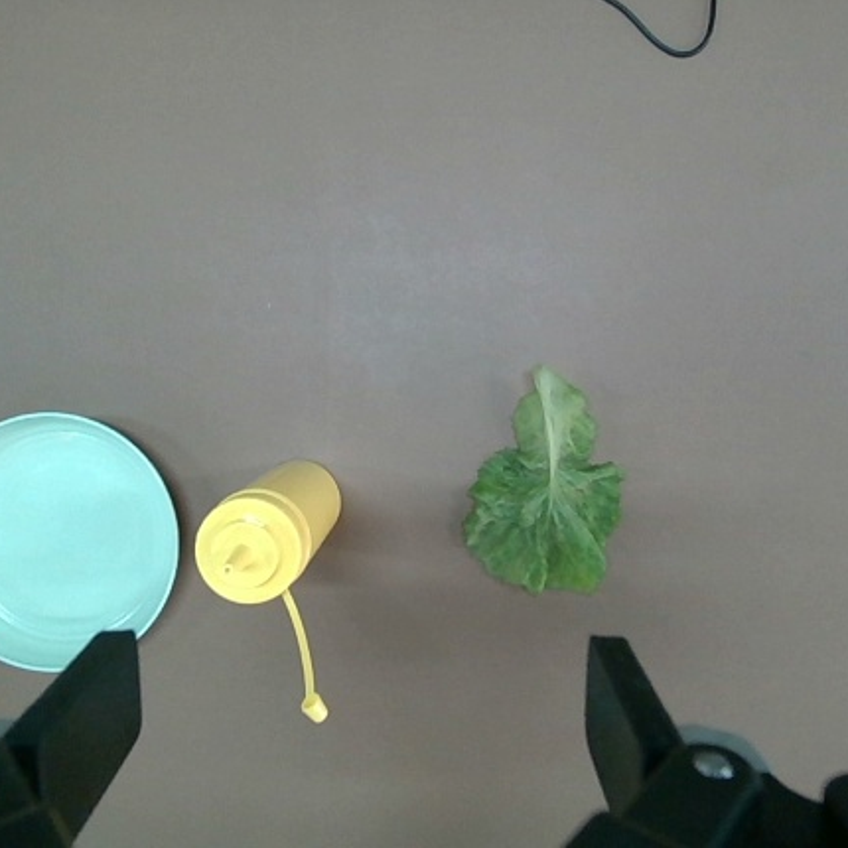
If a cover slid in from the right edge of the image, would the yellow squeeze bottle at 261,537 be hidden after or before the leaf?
after
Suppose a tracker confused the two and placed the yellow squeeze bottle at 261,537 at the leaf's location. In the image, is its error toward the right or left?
right
